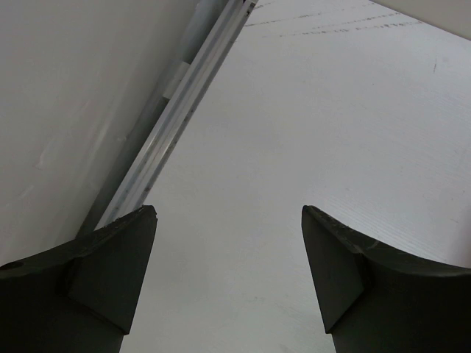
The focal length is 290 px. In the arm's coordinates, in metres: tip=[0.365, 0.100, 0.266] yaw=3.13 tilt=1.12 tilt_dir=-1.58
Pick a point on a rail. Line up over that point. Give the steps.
Rail: at (174, 120)
Where the gripper would land: (236, 235)
Offset right in the image ~ -0.096 m
Offset up in the image ~ 0.173 m
Image right, in the arm's axes = (cos(yaw), sin(yaw)) = (cos(3.13), sin(3.13)) = (-1.000, 0.012)
Image up, in the arm's axes = (-sin(yaw), cos(yaw)) = (-0.012, -1.000)
Move = offset right * image right + offset up * image up = -0.096 * (-1.000, 0.012) + 0.173 * (-0.012, -1.000) = (0.094, -0.174) m
New position = tip + move = (0.365, 0.100) + (0.094, -0.174) = (0.459, -0.074) m
Distance to move = sqrt(0.094**2 + (-0.174)**2) = 0.198 m
Lined up before the move (within 0.02 m)? 0.198 >= 0.02, so no
